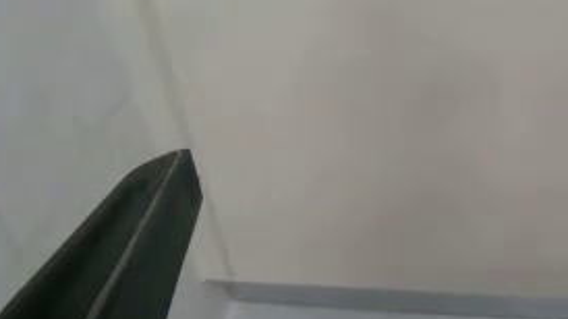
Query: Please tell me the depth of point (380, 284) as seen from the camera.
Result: 72.7 cm
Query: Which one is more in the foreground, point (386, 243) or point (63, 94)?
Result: Point (63, 94)
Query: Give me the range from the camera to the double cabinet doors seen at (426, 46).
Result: 50.0 cm
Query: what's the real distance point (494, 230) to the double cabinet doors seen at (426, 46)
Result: 21.4 cm
